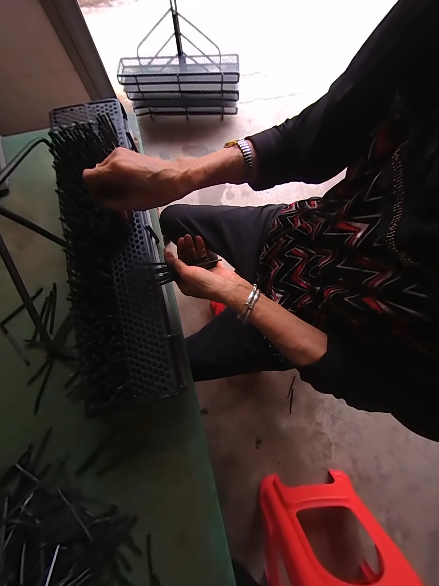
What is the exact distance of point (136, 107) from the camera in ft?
4.047

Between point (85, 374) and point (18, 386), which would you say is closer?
point (85, 374)

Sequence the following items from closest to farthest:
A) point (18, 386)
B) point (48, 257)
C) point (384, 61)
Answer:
point (384, 61) < point (18, 386) < point (48, 257)

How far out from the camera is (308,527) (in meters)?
0.787

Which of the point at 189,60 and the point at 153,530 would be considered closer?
the point at 153,530

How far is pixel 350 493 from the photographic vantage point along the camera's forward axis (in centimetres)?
76.4

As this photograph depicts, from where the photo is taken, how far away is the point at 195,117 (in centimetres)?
131.8

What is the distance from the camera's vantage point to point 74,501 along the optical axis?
0.361 m

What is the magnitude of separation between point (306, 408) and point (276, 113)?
175.1 centimetres

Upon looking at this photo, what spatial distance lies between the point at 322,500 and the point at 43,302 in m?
1.069

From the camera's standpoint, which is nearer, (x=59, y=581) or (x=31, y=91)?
(x=59, y=581)

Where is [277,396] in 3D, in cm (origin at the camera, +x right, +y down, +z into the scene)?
(26.3, 47.2, 94.3)

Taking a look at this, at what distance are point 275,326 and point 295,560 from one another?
814mm

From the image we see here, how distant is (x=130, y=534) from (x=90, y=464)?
0.434 feet

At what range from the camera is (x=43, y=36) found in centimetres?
105.5

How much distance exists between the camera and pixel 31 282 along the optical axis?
44.7cm

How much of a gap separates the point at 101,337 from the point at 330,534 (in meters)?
1.133

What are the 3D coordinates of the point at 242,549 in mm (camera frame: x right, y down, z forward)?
(90, 1010, 818)

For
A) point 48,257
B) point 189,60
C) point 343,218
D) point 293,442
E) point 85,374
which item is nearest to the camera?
point 343,218

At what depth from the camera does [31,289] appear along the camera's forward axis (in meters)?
0.442

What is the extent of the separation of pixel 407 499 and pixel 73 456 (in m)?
1.224

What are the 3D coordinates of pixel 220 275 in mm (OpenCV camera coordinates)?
(2, -27, 310)

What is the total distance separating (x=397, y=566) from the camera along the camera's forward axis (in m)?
0.569
